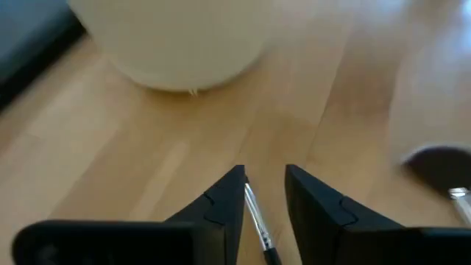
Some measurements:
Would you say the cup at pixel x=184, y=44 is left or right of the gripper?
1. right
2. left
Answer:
2
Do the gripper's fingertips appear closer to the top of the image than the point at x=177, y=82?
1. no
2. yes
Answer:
1
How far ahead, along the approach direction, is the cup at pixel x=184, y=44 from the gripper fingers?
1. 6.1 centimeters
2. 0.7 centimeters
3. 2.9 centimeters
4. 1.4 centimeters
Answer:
1
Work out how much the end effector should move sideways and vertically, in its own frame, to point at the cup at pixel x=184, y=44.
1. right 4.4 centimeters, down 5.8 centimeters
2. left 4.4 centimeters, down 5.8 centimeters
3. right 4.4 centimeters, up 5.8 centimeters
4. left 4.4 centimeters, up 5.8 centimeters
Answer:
4
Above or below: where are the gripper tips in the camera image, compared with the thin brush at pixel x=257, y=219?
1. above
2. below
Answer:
1
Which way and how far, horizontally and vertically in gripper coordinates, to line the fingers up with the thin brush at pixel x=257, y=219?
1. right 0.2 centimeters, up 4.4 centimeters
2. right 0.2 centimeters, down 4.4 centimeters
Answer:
2
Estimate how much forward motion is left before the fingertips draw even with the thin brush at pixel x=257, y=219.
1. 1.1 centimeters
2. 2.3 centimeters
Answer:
2
